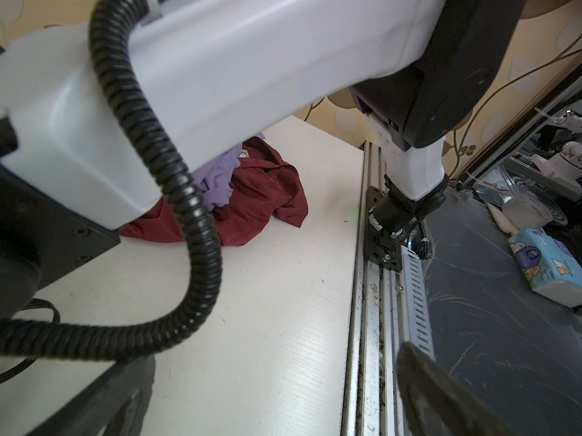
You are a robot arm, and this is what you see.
Operator: Left or right of the claw is the maroon garment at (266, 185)?
Robot: Left
